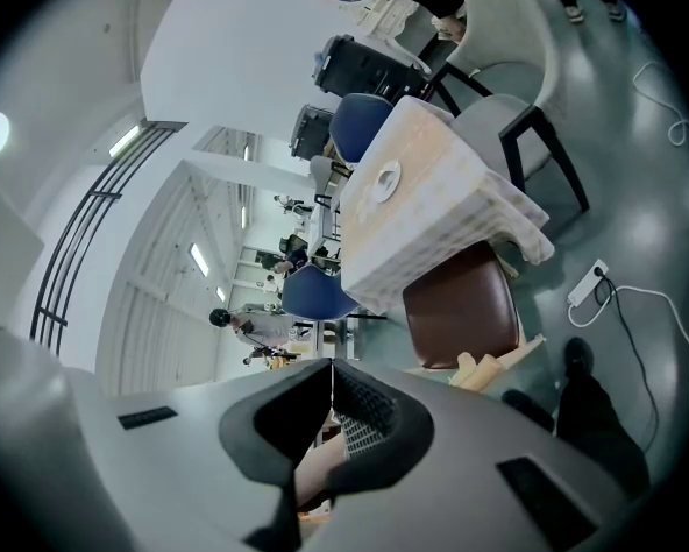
Point (199, 169) appears at a camera distance of 1.6 m.
Between point (318, 115) and point (179, 342), the one more in the foreground is point (318, 115).
The depth of point (331, 148) minus the depth of point (317, 287) comes out to 0.3 m.
Point (406, 359) is at a depth of 1.1 m.
